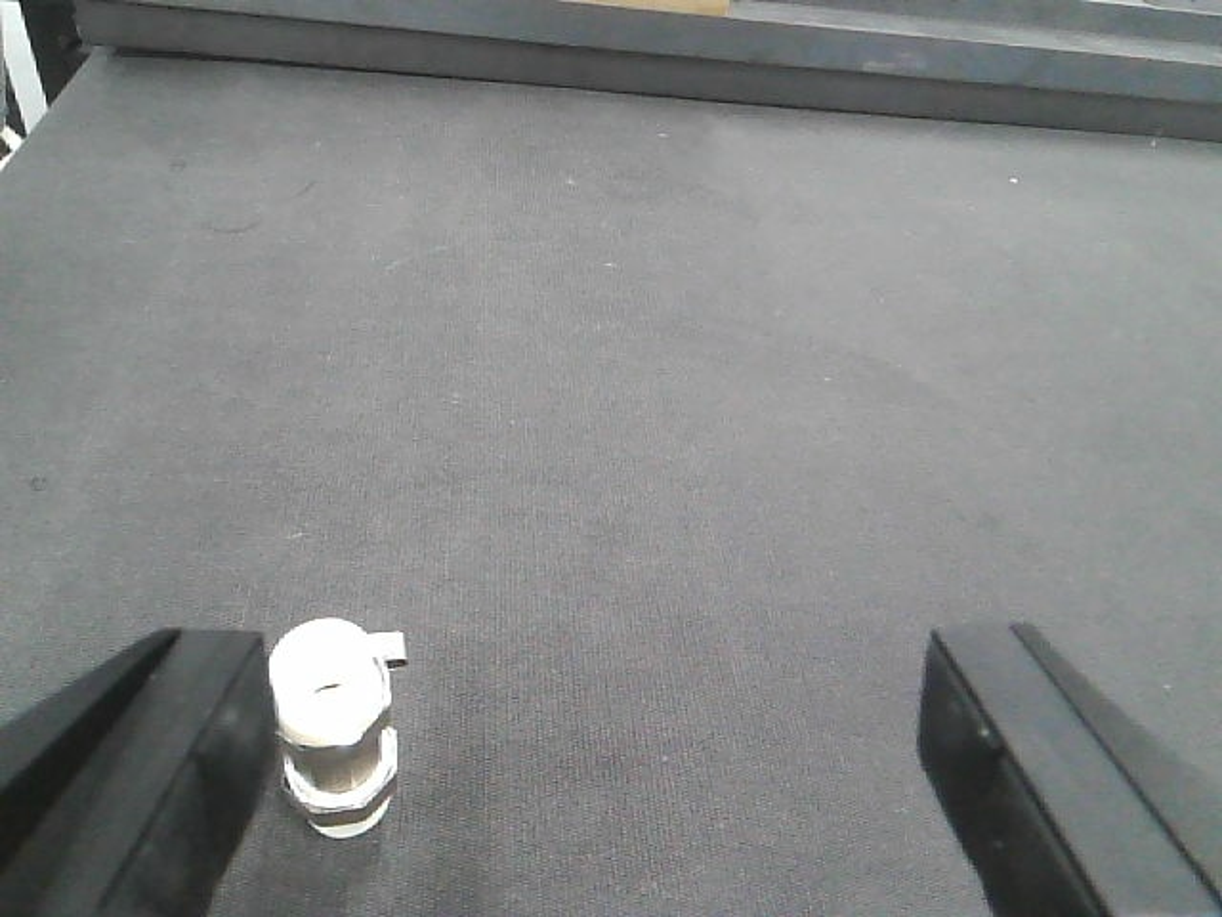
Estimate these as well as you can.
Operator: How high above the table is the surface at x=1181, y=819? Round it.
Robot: Its height is 29 centimetres.
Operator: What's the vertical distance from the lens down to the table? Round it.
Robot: It's 36 centimetres up.
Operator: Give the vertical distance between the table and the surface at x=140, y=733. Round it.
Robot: Its height is 27 centimetres.
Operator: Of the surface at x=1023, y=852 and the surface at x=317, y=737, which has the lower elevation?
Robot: The surface at x=317, y=737 is lower.
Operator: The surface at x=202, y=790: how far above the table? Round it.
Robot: Its height is 27 centimetres.
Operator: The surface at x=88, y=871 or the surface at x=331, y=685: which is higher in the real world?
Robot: The surface at x=88, y=871 is higher.
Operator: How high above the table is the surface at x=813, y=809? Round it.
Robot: It's 0 centimetres up.
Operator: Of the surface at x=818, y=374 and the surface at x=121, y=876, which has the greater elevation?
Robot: The surface at x=121, y=876 is higher.
